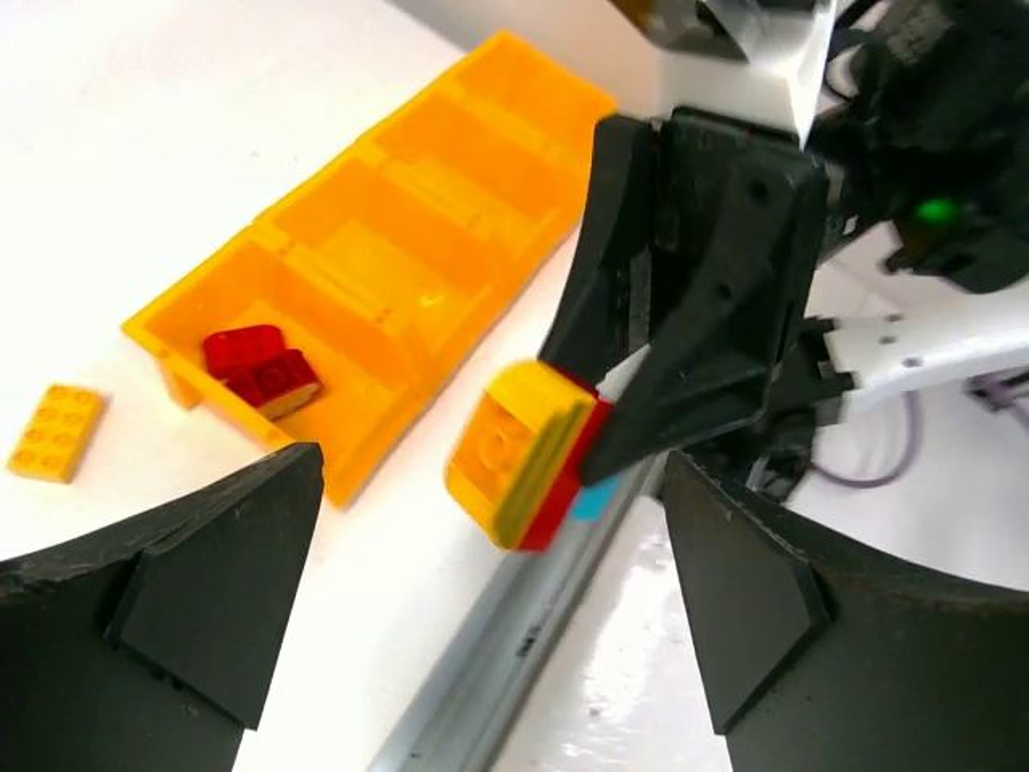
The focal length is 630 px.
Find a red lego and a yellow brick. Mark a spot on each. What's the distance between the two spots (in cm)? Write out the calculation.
Red lego: pixel (230, 349), depth ~ 47.1 cm
Yellow brick: pixel (58, 433), depth ~ 41.7 cm
Difference across the image ~ 10.9 cm
Depth difference = 47.1 - 41.7 = 5.4 cm
Distance = sqrt(difference across the image**2 + depth difference**2) = sqrt(10.9**2 + 5.4**2) = 12.2 cm
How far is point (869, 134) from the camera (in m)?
0.236
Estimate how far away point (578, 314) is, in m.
0.241
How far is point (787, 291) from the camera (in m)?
0.210
